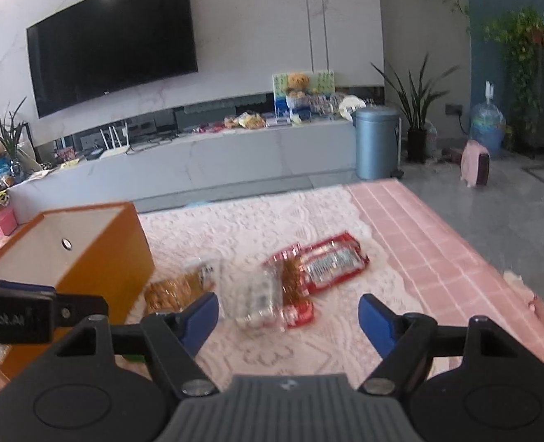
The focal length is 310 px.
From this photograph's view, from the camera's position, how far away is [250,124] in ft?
5.733

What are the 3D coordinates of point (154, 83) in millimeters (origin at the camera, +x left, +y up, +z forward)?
(739, 850, 1692)

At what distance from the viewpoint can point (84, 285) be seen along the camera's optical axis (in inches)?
11.18

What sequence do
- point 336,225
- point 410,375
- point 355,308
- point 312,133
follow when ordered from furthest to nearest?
point 312,133
point 336,225
point 355,308
point 410,375

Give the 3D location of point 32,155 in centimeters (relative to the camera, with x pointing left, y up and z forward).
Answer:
(180.6, 49.3, 175.8)

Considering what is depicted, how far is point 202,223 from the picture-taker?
56.6cm

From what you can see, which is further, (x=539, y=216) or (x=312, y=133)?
(x=312, y=133)

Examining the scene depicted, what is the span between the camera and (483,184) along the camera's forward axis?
141.2cm

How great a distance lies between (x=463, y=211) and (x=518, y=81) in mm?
1531

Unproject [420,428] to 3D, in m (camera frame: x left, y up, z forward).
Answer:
(-0.025, -0.036, 0.040)

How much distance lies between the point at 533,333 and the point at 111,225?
521mm

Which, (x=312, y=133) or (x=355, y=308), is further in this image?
(x=312, y=133)

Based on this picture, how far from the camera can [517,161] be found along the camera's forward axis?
1.762 m

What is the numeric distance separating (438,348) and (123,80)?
198.6 centimetres

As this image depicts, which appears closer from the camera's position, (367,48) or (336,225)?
(336,225)

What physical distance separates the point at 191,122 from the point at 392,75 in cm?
136.8

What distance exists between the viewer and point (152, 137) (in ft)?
6.009

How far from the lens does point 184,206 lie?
163.9 centimetres

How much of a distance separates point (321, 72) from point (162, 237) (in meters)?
1.624

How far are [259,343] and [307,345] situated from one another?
0.051 metres

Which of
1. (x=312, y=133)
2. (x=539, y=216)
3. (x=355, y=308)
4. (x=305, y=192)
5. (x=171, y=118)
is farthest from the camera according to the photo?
(x=171, y=118)

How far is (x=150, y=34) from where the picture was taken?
1458 millimetres

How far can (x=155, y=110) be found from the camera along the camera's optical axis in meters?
1.785
